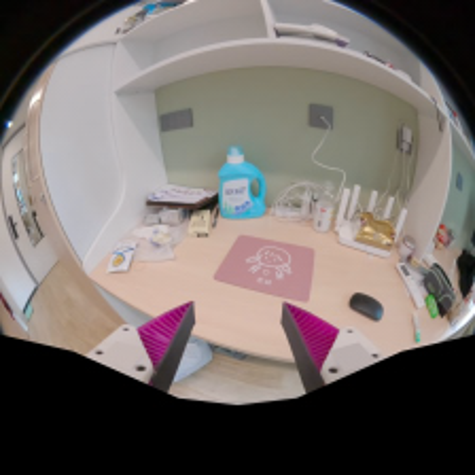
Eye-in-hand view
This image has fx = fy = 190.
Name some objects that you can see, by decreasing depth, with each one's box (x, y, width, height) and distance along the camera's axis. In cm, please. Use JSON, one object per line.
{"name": "stack of papers", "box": [148, 184, 68, 20], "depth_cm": 80.9}
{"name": "blue detergent bottle", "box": [218, 146, 49, 72], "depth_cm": 62.7}
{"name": "white wifi router", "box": [335, 184, 72, 73], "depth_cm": 60.3}
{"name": "white cable", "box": [373, 151, 26, 65], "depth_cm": 59.2}
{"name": "white bottle", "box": [314, 182, 21, 51], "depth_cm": 58.7}
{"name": "clear plastic bag", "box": [123, 221, 66, 40], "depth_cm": 58.1}
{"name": "small white packet", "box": [108, 240, 30, 34], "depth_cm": 55.1}
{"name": "pink mouse pad", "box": [214, 235, 100, 66], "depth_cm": 50.9}
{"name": "gold animal figurine", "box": [354, 212, 40, 38], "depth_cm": 49.1}
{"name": "black computer mouse", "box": [350, 293, 34, 27], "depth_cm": 34.5}

